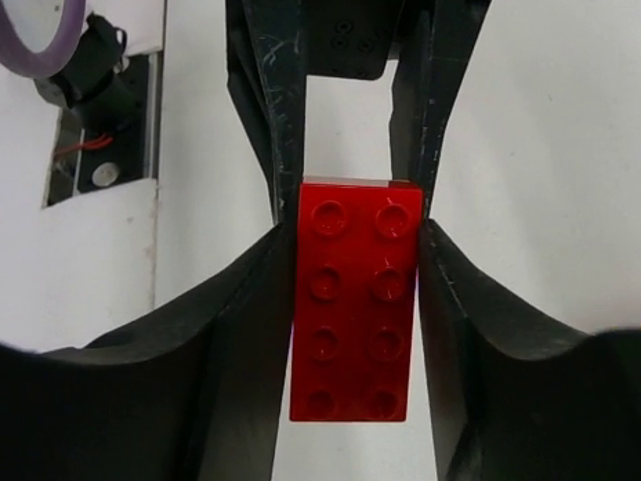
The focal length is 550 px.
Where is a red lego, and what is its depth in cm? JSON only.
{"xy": [357, 228], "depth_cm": 14.0}
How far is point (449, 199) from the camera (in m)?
0.517
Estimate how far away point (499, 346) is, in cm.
6.7
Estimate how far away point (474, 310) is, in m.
0.085
